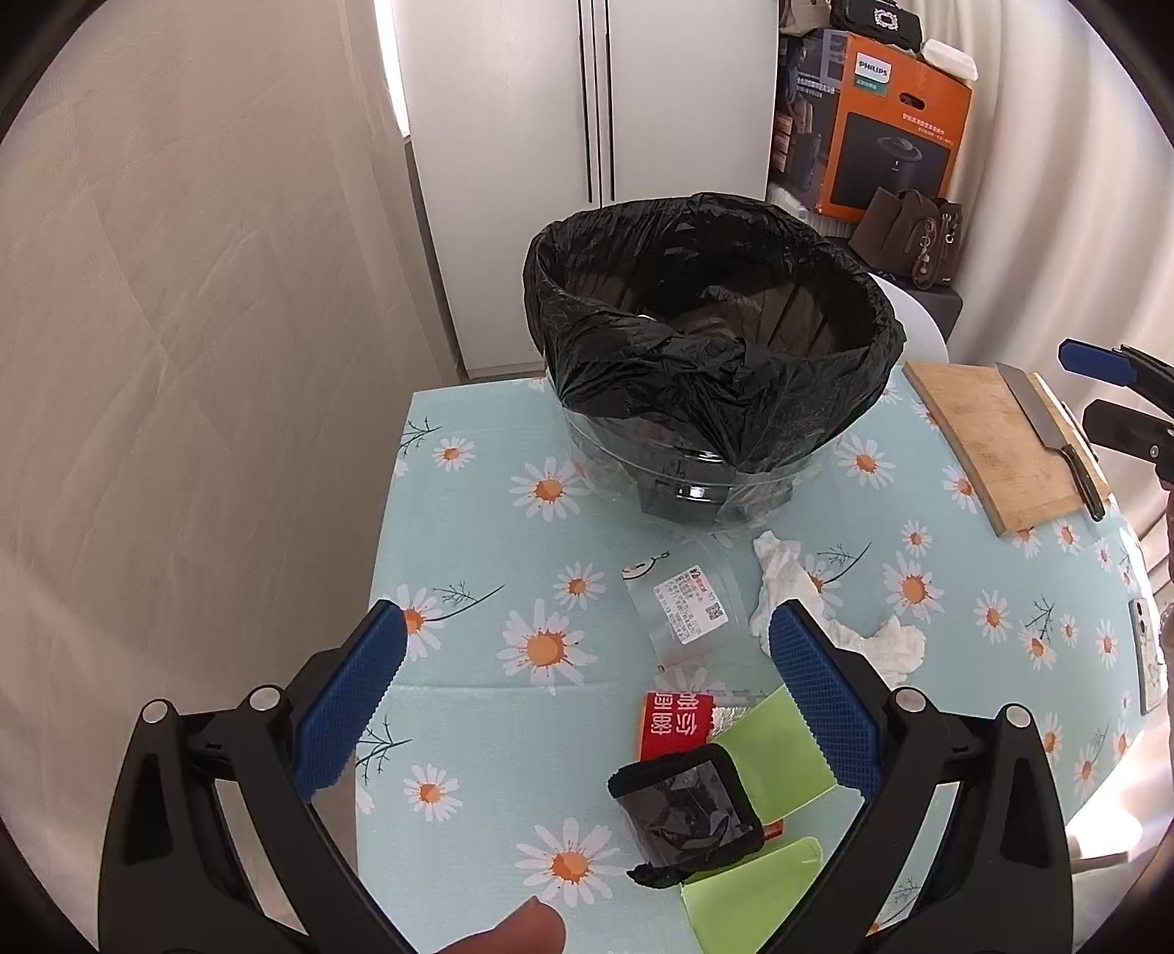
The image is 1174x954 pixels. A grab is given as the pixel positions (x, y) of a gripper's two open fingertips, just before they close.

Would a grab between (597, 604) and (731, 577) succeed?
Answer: Yes

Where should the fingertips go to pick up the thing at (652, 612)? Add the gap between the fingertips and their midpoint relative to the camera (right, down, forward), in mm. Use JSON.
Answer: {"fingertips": [[611, 639], [737, 592]], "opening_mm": 85, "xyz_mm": [56, 85, 263]}

